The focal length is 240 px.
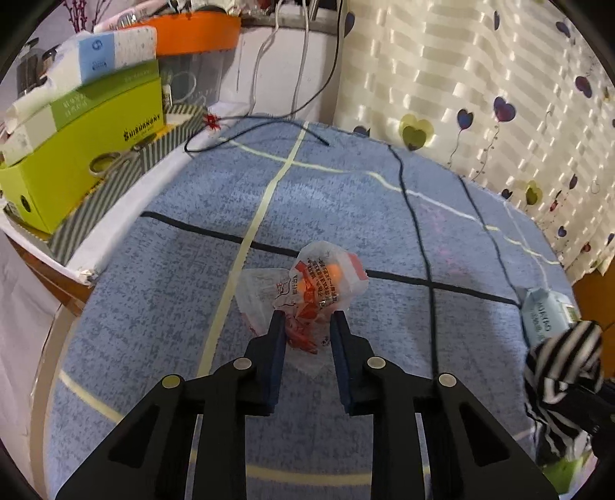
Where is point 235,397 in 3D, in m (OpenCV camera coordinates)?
(-0.021, 0.042, 0.060)

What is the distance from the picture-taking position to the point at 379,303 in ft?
0.575

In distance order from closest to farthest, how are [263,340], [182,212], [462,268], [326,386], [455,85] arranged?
[263,340], [326,386], [182,212], [462,268], [455,85]

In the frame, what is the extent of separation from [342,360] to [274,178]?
8.31 inches

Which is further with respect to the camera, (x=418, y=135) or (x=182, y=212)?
(x=418, y=135)

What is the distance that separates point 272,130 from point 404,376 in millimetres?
370

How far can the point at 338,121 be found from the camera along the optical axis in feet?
1.266

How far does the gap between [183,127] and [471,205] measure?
47.7 cm

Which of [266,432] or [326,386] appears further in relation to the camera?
[326,386]

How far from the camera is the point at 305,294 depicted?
11.8 cm

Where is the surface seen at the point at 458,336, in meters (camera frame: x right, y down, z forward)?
(0.133, 0.068, 0.168)

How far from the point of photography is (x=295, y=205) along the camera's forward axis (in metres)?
0.225

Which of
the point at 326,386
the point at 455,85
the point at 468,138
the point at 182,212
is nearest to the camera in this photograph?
the point at 326,386

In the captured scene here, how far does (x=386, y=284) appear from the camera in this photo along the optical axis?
0.187 meters

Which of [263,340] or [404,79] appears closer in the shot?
[263,340]

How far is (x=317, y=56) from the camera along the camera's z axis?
36.4cm

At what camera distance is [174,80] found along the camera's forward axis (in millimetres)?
283

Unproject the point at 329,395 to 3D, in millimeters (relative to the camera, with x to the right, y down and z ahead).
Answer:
(15, 84, 127)

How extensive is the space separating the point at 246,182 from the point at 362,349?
0.205 metres

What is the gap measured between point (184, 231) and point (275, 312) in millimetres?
118

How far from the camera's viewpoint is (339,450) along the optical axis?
105mm

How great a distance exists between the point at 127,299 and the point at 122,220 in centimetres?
9.9

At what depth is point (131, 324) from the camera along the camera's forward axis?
0.407ft
